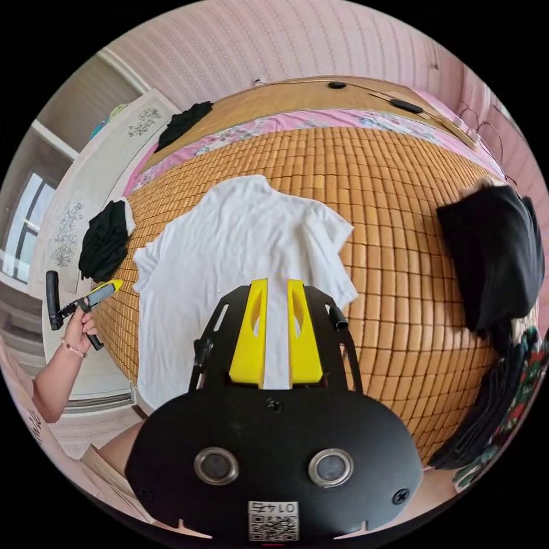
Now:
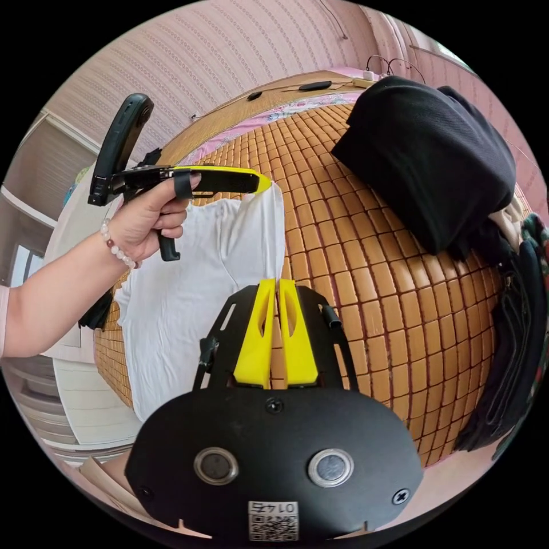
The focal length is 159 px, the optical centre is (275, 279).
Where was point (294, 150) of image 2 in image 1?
[395, 178]
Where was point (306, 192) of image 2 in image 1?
[406, 237]
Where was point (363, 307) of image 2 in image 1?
[422, 357]
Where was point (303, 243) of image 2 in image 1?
[397, 289]
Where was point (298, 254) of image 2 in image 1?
[392, 298]
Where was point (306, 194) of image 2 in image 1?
[406, 239]
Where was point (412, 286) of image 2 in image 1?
[452, 350]
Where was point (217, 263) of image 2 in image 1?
[303, 273]
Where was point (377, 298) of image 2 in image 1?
[431, 353]
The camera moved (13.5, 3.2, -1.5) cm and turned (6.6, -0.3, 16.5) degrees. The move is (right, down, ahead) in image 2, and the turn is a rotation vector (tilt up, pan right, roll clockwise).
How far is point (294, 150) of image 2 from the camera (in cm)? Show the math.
Match in image 1: (395, 178)
Lens distortion: too large to triangulate
Depth ≈ 25.6 cm
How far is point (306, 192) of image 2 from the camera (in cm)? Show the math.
Match in image 1: (406, 237)
Lens distortion: too large to triangulate
Depth ≈ 22.0 cm
